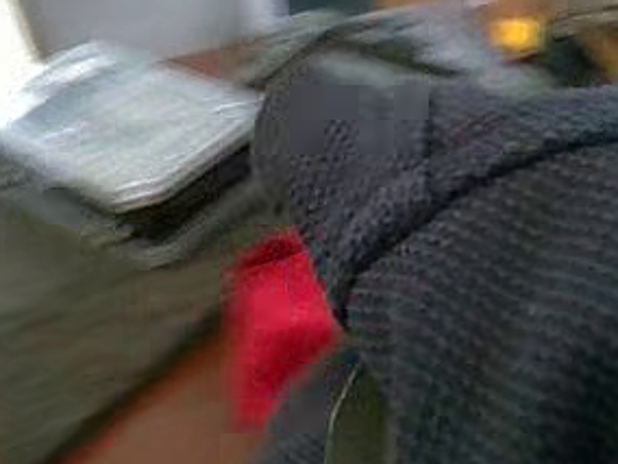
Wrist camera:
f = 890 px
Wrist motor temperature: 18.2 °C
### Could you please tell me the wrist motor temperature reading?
18.2 °C

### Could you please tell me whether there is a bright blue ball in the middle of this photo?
No, there is no bright blue ball in the middle of the photo.

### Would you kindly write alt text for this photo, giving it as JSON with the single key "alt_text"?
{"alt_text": "Blurry close-up of a dark grey textured surface beside a bright red item, with a pale, flat-topped object at the upper left."}

### Is pixel column 99, row 151 set back farther from the camera than the point at column 277, row 327?
yes

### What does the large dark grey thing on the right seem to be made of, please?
Textured woven or knitted fabric

